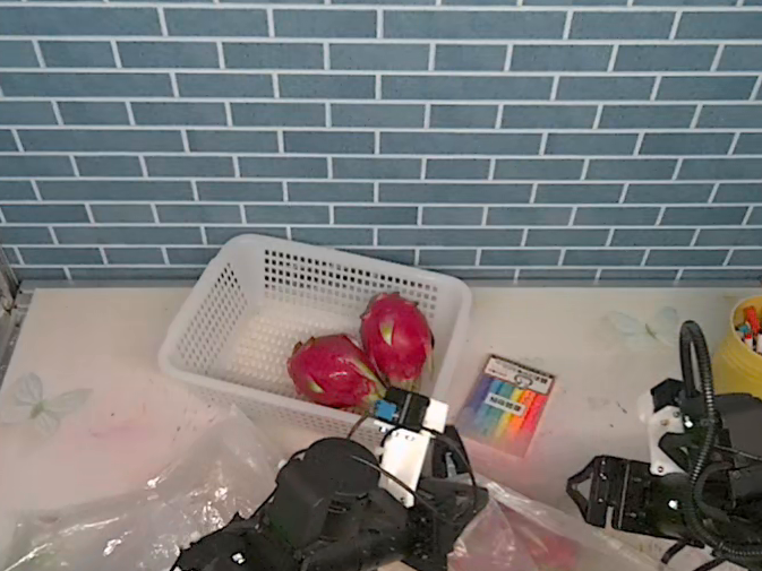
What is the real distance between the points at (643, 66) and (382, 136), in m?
0.33
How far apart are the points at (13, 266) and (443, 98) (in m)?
0.69
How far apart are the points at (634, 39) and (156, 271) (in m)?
0.73
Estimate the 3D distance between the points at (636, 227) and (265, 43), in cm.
57.7
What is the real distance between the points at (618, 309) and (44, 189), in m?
0.83
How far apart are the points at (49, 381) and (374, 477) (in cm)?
67.9
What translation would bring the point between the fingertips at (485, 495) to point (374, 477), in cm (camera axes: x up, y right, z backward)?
3.8, -10.0, 15.6
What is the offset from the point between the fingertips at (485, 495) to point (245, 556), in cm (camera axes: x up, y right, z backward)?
-2.0, -19.3, 15.0
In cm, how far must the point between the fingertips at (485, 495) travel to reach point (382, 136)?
52.7
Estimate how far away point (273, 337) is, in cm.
117.3
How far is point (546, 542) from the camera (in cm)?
81.7
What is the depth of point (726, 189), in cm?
114.8
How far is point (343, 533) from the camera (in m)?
0.60
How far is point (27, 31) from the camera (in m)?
0.96
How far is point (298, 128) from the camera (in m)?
1.07
